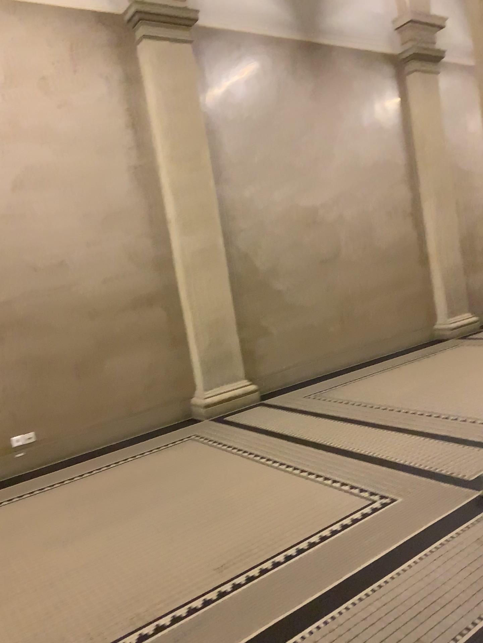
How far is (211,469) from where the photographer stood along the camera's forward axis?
4090 mm

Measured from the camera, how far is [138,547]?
3006 mm

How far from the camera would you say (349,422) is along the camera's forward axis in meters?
4.65

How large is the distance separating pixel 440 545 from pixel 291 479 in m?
1.29

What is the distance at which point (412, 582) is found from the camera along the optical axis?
2.27m

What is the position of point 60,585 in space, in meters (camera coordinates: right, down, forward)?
(-0.92, 1.38, 2.73)

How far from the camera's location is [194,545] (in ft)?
9.61

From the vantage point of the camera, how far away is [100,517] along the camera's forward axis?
3523 mm

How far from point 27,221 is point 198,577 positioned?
359 centimetres

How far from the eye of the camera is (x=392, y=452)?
3834 millimetres

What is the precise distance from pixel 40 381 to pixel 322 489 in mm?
2840

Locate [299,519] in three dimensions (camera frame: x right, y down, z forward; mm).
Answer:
(334, 1165, 3033)

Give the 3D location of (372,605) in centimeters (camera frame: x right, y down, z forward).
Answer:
(54, 119, 218)

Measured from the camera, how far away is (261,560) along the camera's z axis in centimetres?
266

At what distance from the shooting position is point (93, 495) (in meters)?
3.95
